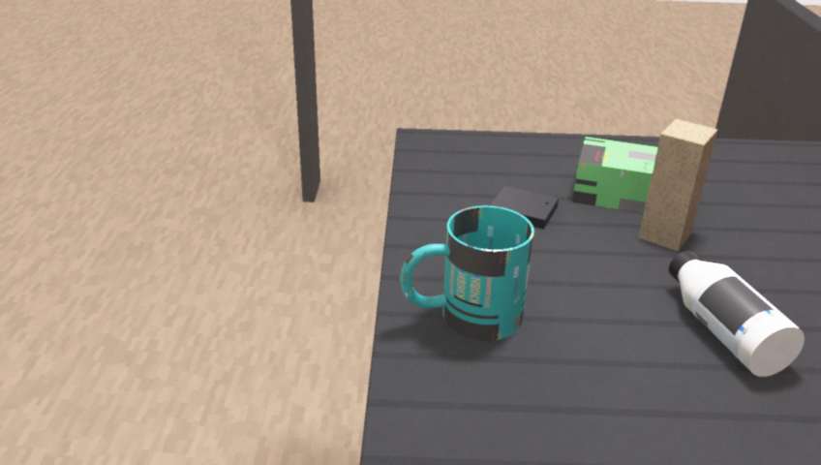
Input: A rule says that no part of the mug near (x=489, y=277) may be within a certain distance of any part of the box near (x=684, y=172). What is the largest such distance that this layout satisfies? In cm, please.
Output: 18.9
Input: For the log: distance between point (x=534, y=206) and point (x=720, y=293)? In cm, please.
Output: 24.4
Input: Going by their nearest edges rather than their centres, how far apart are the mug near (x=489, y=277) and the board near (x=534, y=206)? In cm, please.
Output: 13.5
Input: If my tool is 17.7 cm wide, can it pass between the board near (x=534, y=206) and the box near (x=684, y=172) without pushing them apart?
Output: No.
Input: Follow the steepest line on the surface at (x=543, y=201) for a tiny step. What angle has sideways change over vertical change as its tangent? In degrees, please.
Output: 90
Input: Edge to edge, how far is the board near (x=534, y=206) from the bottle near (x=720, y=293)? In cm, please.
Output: 14.7
